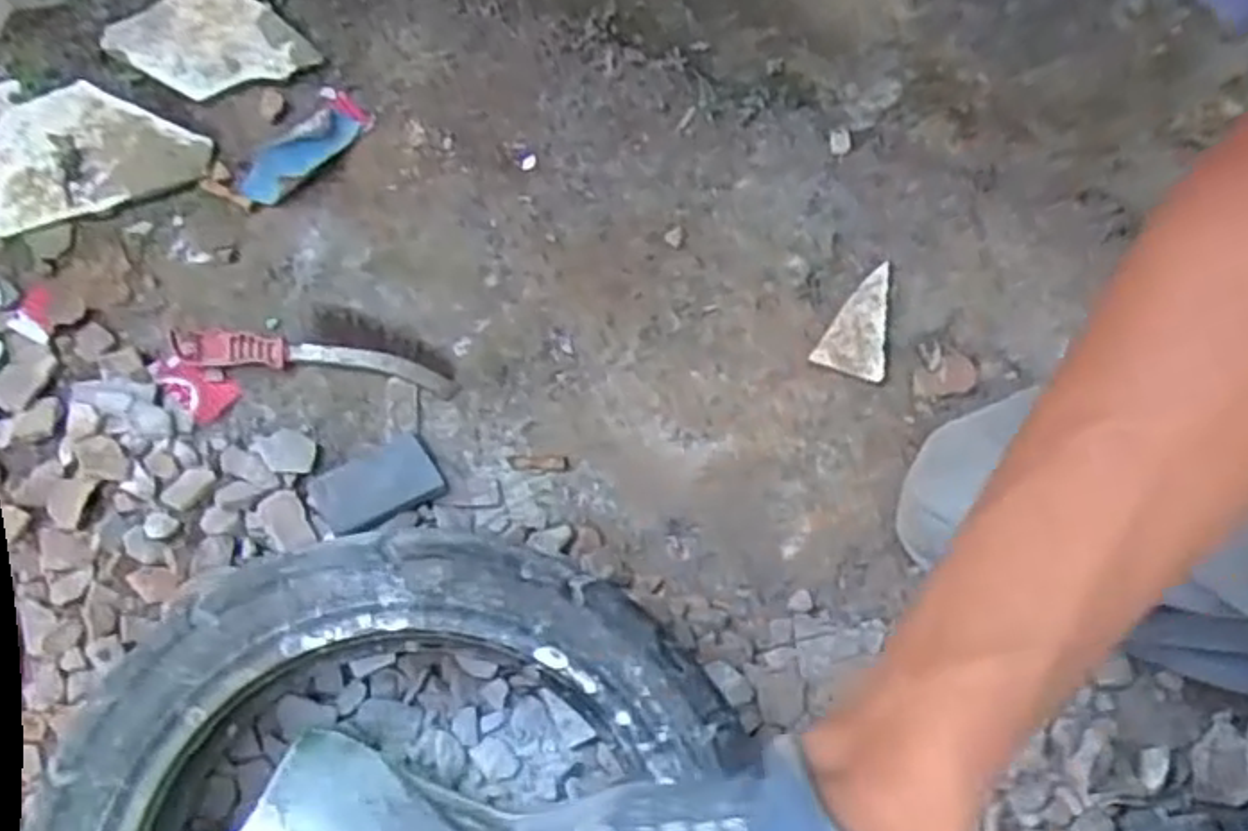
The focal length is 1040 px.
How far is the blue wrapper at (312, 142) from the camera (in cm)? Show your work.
Edges: (245, 200), (357, 104)
True span ≈ 12.2 cm
Apparent span = √((357 − 245)² + (200 − 104)²) = 148 px
Distance = focal length × true span ÷ apparent span = 1040 × 12.2 ÷ 148 = 85.7 cm
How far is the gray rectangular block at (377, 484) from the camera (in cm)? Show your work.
Edges: (315, 515), (434, 458)
True span ≈ 10.3 cm
Apparent span = √((434 − 315)² + (515 − 458)²) = 132 px
Distance = focal length × true span ÷ apparent span = 1040 × 10.3 ÷ 132 = 81.2 cm
